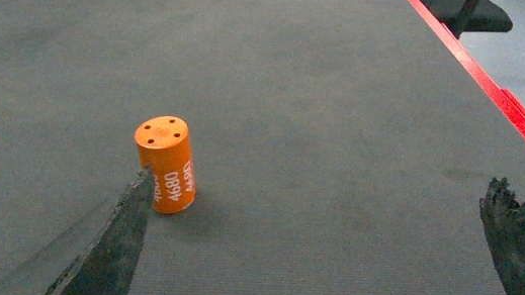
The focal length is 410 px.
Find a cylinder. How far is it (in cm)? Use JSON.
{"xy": [161, 136], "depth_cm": 34.1}
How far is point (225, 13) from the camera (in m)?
0.855
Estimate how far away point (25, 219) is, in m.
0.363
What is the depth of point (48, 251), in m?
0.073
